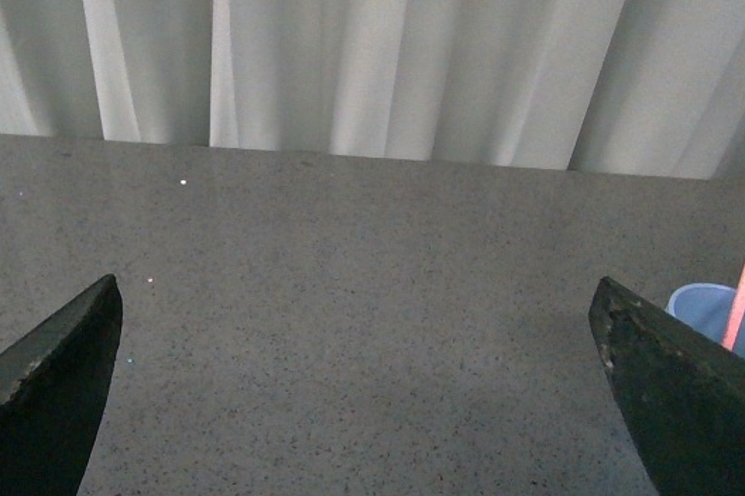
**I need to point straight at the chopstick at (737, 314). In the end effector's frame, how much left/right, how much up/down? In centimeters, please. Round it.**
right: 24 centimeters and down: 16 centimeters

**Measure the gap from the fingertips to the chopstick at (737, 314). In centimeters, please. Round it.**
33 centimeters

